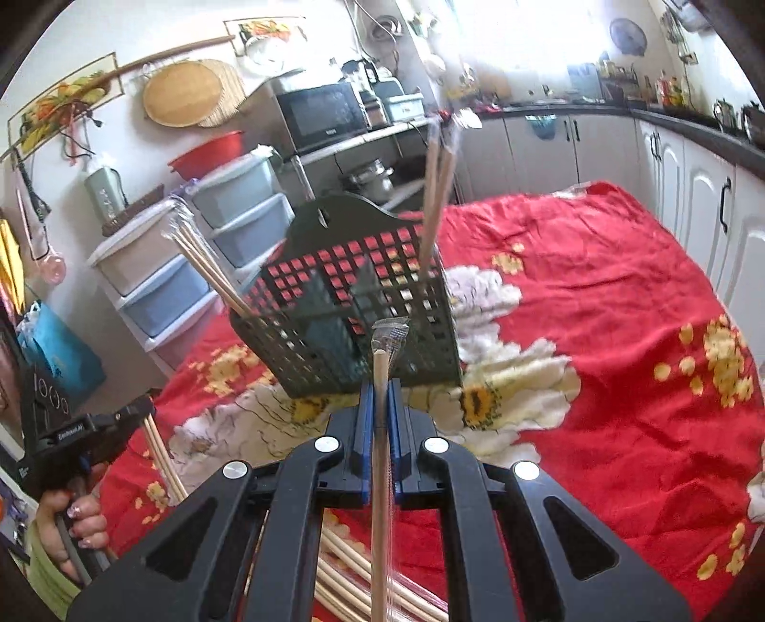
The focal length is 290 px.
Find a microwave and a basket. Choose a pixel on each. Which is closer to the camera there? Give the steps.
Microwave: pixel (299, 122), depth ≈ 91.2 cm
Basket: pixel (344, 268), depth ≈ 27.0 cm
Compare the depths: 27.0 < 91.2
Closer to the camera: basket
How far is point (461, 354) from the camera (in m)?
0.262
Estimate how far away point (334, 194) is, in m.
0.229
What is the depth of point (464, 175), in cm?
177.6
